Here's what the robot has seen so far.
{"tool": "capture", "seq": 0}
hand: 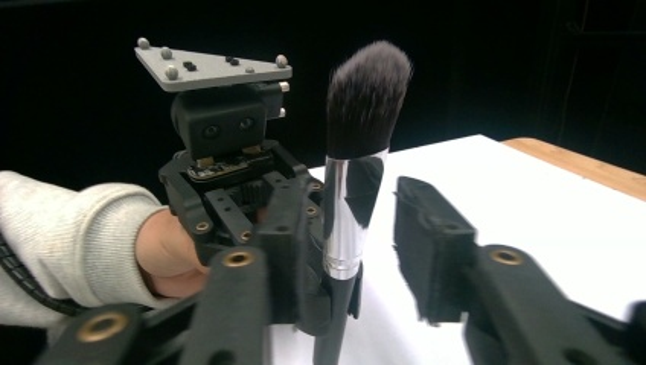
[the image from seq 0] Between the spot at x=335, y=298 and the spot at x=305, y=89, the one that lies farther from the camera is the spot at x=305, y=89.
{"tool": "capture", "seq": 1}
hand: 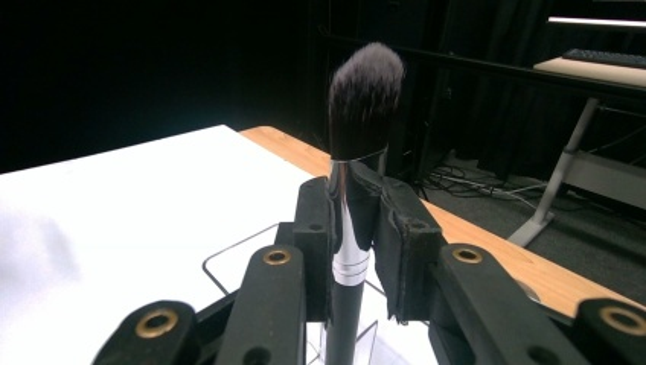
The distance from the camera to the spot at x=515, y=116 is 174 centimetres.
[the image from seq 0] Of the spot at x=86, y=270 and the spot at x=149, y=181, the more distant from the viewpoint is the spot at x=149, y=181.
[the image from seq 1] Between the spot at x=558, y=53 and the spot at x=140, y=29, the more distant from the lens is the spot at x=558, y=53.
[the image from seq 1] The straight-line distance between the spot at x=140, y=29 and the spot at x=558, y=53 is 171 centimetres.
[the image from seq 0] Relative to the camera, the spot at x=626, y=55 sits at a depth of 112 centimetres.
